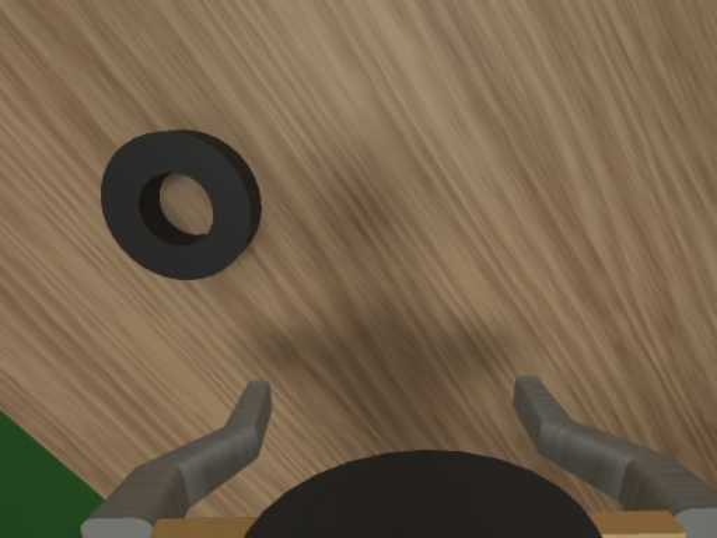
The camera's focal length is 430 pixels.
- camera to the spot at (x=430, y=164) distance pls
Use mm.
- 192 mm
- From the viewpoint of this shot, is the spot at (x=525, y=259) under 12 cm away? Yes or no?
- No
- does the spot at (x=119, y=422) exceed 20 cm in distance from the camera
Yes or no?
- Yes
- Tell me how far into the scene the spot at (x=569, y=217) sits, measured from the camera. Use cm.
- 19.9 cm
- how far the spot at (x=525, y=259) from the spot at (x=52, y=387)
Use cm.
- 26.5 cm
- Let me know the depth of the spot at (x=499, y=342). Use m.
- 0.222 m
